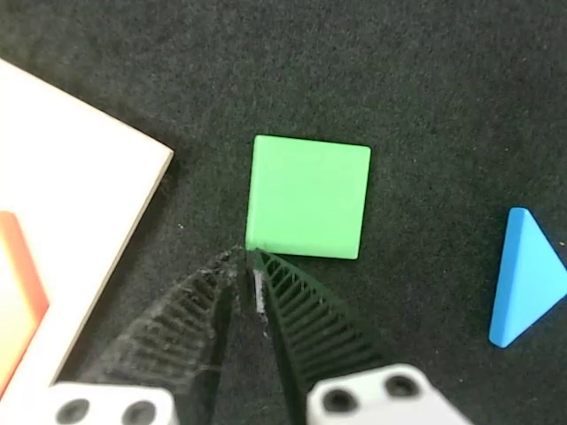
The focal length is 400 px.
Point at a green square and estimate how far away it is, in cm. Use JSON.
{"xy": [308, 197], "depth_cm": 12.5}
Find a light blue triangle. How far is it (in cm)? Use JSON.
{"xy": [523, 274], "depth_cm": 13.6}
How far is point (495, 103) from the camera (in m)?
0.14
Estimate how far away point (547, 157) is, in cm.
14.1
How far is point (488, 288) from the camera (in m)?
0.14
